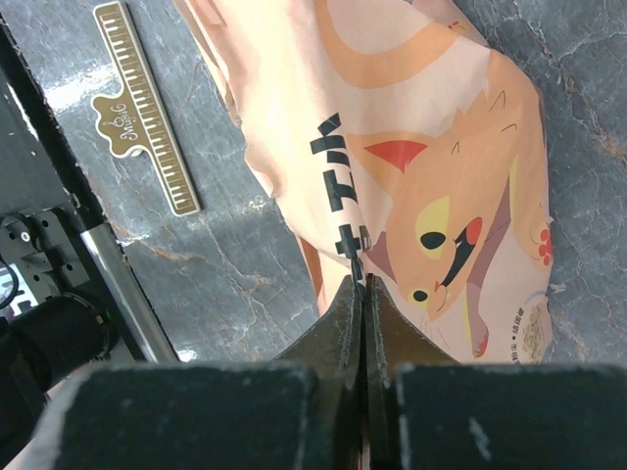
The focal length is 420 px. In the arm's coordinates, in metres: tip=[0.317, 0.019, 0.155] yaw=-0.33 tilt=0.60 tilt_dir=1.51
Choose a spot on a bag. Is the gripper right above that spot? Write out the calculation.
Bag: pixel (387, 112)
Spot straight below the gripper: (404, 196)
Gap right in the image ~ 0.007 m (measured parallel to the ground, though from here the point appears left of the landing spot)
Gap up in the image ~ 0.060 m
Image right, in the arm's axes = (cos(yaw), sin(yaw)) = (cos(-0.33), sin(-0.33)) = (0.946, -0.324)
Image up, in the arm's axes = (-sin(yaw), cos(yaw)) = (0.324, 0.946)
Move = gap right * image right + gap up * image up = 0.007 * (0.946, -0.324) + 0.060 * (0.324, 0.946) = (0.026, 0.054) m
Target = tip + move = (0.317, 0.019) + (0.026, 0.054) = (0.343, 0.073) m
Distance to move = sqrt(0.026**2 + 0.054**2) = 0.060 m
Lined up (within 0.02 m)? 0.060 >= 0.02, so no
